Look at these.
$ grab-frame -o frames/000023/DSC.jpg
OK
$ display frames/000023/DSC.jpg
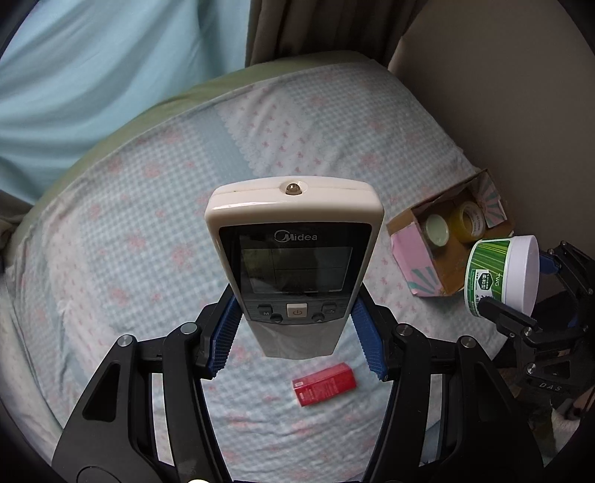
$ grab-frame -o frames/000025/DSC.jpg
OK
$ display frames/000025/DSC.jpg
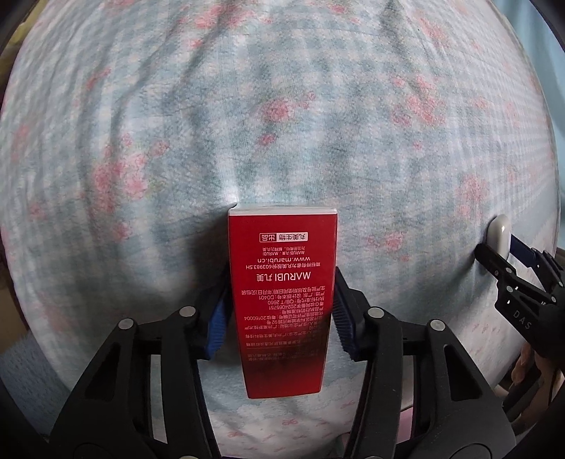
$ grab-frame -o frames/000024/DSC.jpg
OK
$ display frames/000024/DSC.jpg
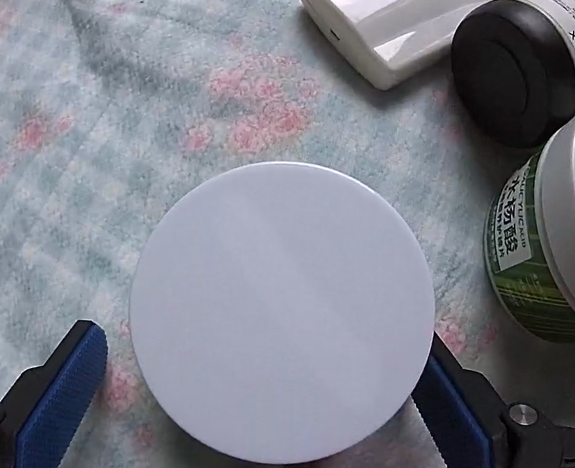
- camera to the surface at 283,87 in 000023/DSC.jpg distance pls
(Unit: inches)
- approx. 20.3 in
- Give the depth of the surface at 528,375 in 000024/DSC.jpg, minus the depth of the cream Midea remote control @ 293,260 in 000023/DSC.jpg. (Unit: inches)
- 1.5 in
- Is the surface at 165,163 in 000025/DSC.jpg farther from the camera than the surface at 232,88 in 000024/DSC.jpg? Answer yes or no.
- no
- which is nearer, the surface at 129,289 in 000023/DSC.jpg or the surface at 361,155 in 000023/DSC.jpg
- the surface at 129,289 in 000023/DSC.jpg
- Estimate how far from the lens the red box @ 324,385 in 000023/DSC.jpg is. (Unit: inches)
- approx. 12.5 in
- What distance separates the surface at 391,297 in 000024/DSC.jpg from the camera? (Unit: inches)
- approx. 3.5 in
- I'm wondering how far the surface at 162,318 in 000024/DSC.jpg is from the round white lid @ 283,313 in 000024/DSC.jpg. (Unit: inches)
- approx. 1.0 in
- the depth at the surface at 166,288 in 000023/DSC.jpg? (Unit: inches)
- approx. 14.3 in
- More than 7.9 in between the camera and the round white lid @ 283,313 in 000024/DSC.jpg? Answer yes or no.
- no
